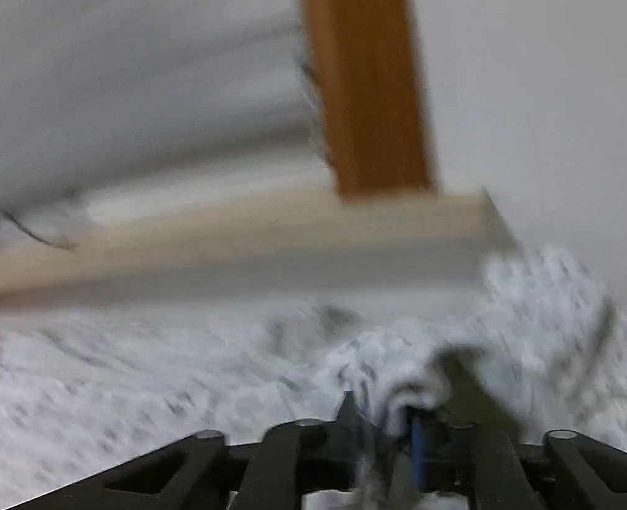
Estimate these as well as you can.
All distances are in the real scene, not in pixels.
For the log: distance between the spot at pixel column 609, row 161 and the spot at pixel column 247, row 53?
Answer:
About 33.4 cm
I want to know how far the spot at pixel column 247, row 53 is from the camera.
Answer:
About 41.9 cm
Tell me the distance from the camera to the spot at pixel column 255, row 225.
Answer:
About 35.0 cm
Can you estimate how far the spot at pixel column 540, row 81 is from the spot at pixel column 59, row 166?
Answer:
About 56.8 cm
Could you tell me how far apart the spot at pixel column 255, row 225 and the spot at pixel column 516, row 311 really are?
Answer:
About 19.8 cm
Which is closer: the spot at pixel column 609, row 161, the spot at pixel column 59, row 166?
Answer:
The spot at pixel column 609, row 161
